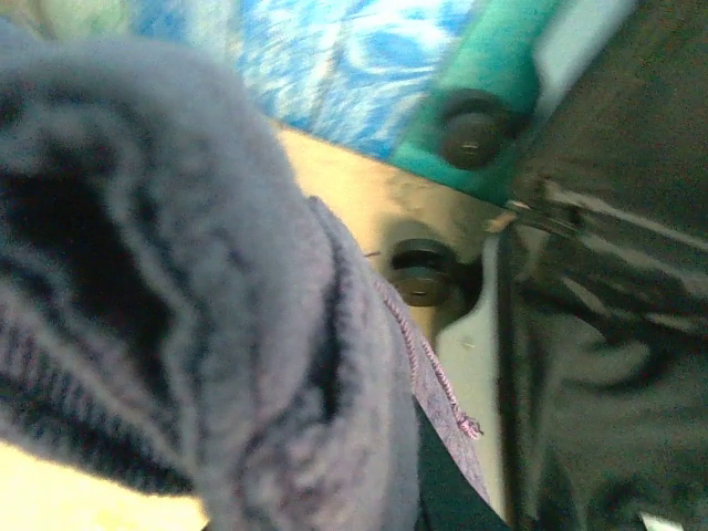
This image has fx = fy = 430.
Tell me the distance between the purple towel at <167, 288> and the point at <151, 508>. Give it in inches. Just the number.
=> 11.3
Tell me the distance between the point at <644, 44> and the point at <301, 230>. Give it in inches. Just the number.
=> 11.5
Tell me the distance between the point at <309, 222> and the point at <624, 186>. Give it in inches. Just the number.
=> 14.6
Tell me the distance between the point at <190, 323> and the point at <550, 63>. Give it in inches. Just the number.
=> 13.8
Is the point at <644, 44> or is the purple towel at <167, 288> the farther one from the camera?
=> point at <644, 44>
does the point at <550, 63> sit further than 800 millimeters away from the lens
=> No.
